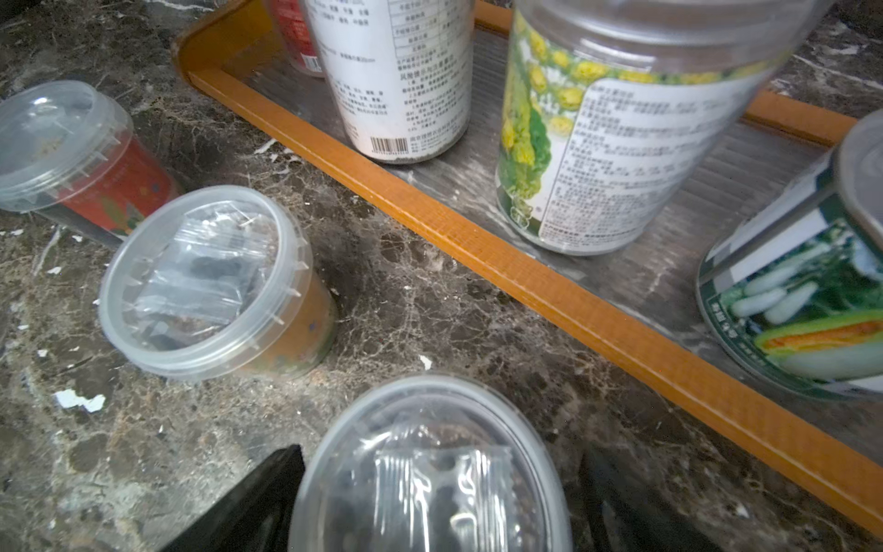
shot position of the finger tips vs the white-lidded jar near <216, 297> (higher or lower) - lower
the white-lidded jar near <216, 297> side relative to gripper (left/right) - left
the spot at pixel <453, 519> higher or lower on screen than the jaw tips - lower
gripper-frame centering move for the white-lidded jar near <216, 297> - left 3.1 inches / up 1.3 inches
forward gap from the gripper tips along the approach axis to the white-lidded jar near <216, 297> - 1.3 inches
